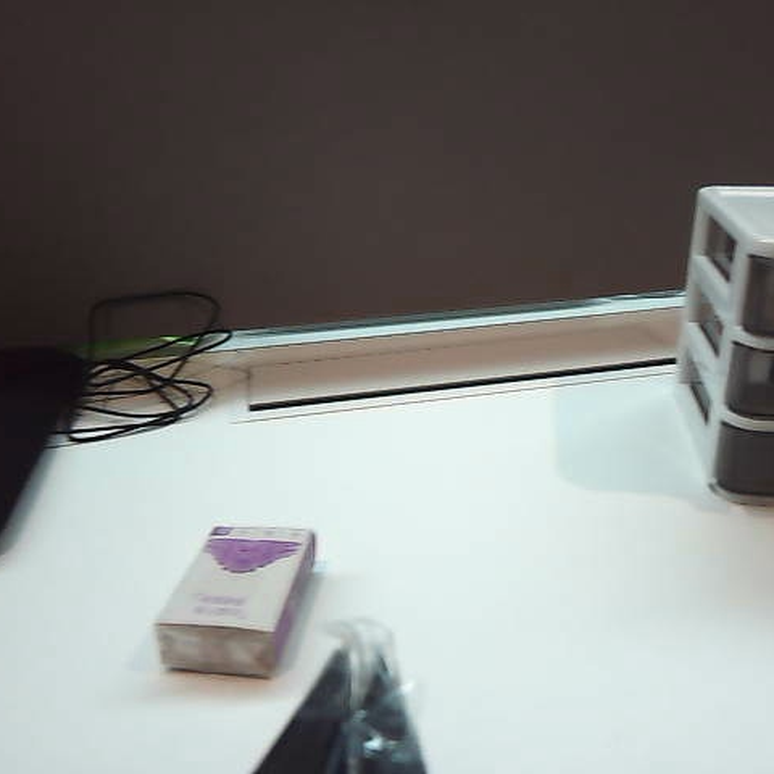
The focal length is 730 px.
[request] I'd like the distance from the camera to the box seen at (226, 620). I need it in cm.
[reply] 32.3 centimeters
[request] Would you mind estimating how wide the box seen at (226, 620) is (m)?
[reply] 0.056 meters
